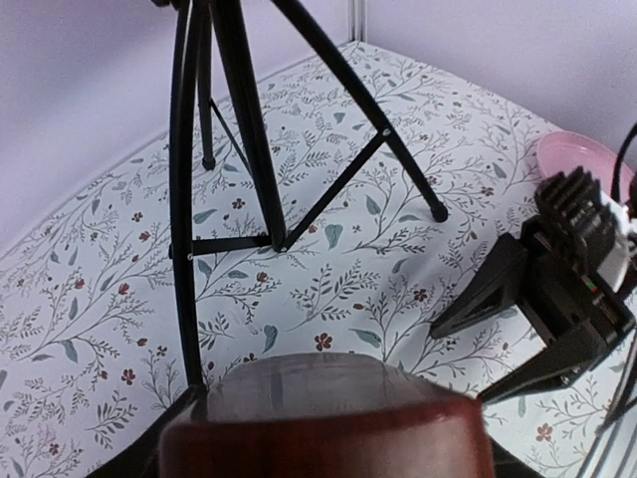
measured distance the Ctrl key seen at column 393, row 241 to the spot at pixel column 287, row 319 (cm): Not in view.
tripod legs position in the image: column 249, row 129
